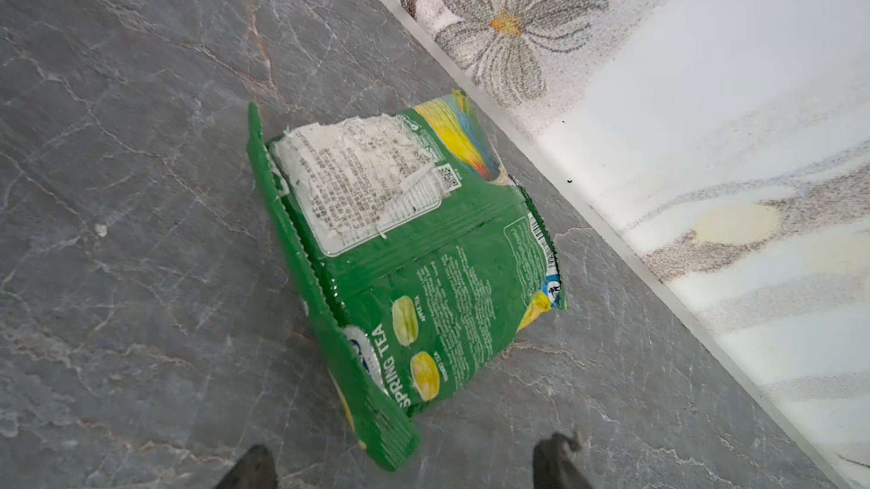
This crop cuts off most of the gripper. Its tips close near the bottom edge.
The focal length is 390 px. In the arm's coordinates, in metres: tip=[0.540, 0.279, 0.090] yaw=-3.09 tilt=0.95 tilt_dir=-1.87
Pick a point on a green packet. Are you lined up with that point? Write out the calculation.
Green packet: pixel (419, 271)
Going straight down, the gripper lands at: (315, 450)
Error right in the picture ≈ 0.026 m
Error up in the picture ≈ 0.062 m
Picture right, in the arm's axes = (cos(yaw), sin(yaw)) = (cos(-3.09), sin(-3.09)) = (-0.999, -0.052)
Picture up, in the arm's axes = (-sin(yaw), cos(yaw)) = (0.052, -0.999)
Move = error right × picture right + error up × picture up = 0.026 × (-0.999, -0.052) + 0.062 × (0.052, -0.999) = (-0.023, -0.063) m
Goal = tip + move = (0.540, 0.279) + (-0.023, -0.063) = (0.517, 0.216) m
Length of the move = √((-0.023)² + (-0.063)²) = 0.067 m
Lined up (within 0.02 m)? 0.067 ≥ 0.02, so no
